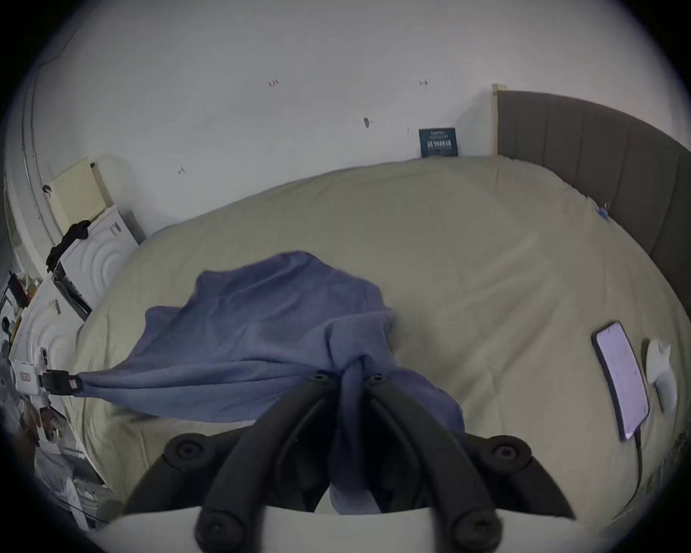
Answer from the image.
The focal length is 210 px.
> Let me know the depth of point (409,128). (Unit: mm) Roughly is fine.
751
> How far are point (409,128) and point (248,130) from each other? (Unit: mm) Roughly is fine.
709
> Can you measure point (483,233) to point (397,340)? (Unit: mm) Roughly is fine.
252
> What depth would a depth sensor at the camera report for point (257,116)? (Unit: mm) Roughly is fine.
712
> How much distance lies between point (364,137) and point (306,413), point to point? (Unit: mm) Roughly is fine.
972
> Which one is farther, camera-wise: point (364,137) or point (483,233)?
point (364,137)
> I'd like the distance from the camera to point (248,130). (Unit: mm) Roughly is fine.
749
